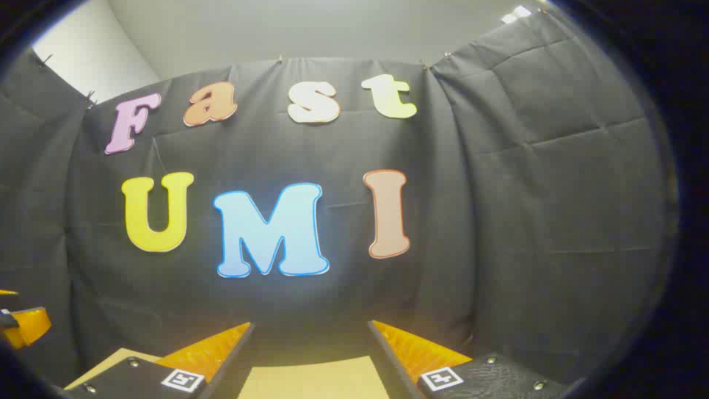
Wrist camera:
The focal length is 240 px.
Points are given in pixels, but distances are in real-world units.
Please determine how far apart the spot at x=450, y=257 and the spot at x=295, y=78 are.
94.4 centimeters
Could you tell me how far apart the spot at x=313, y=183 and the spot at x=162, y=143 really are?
63.2 centimeters
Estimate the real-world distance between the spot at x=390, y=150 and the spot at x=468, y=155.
28.8 centimeters
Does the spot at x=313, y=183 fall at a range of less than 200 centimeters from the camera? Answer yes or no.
yes
